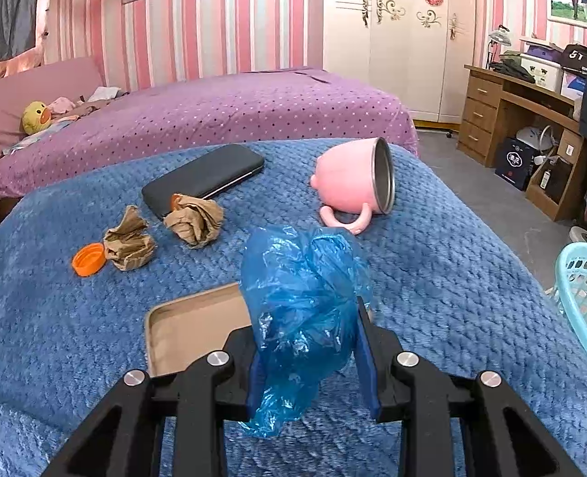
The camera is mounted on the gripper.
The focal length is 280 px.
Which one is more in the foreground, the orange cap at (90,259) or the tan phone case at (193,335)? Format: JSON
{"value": "tan phone case"}
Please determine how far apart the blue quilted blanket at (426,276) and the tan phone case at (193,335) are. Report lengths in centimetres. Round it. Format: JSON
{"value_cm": 18}
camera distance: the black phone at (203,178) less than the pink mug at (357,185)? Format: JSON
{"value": false}
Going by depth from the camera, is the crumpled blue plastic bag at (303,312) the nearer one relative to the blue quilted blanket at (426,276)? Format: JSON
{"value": true}
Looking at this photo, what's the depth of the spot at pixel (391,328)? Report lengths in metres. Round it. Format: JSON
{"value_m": 0.18}
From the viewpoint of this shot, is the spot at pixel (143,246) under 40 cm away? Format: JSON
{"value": true}
